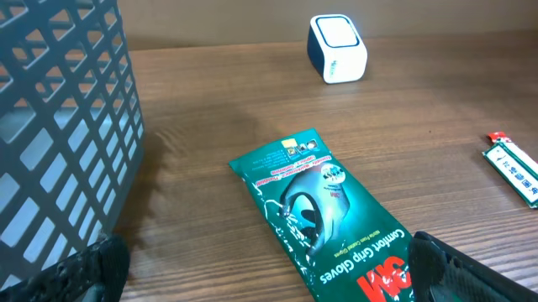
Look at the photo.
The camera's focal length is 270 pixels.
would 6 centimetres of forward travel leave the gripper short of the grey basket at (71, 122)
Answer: Yes
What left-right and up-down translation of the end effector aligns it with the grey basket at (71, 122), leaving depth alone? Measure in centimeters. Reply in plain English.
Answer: Pointing the fingers straight at the grey basket at (71, 122) calls for a shift of 14.1 centimetres to the left and 0.6 centimetres up.
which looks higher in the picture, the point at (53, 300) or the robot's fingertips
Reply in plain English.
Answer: In the picture, the robot's fingertips appear higher than the point at (53, 300).
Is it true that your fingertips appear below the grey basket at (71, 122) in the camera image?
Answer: Yes.
